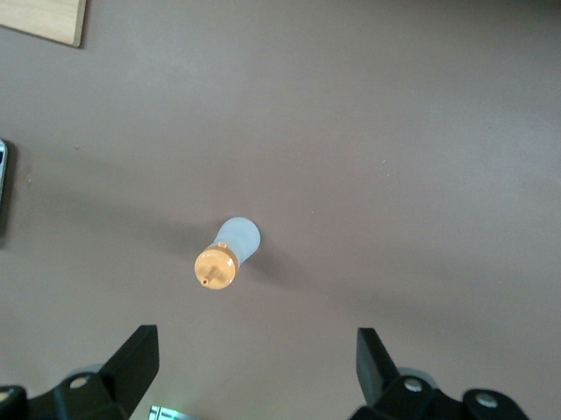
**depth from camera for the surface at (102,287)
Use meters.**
about 0.622 meters

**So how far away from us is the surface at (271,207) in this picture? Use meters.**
about 0.567 meters

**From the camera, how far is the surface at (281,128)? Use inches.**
about 21.2 inches

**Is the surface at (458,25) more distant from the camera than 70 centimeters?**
no

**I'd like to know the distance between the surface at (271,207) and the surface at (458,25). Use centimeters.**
about 39.1 centimeters

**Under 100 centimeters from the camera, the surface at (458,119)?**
yes

